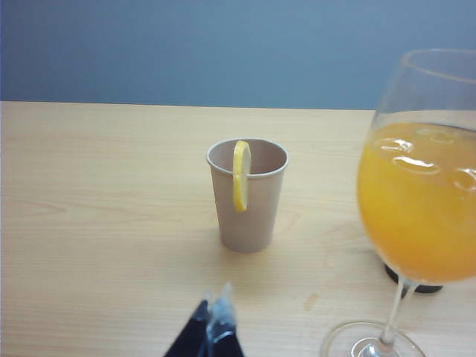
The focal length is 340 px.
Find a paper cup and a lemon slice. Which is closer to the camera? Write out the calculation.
Paper cup: pixel (245, 230), depth ≈ 30.3 cm
Lemon slice: pixel (242, 154), depth ≈ 25.0 cm
Depths: 25.0 < 30.3
Closer to the camera: lemon slice
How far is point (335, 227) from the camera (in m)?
0.359
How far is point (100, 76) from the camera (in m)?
0.684
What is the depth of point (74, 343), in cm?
24.1
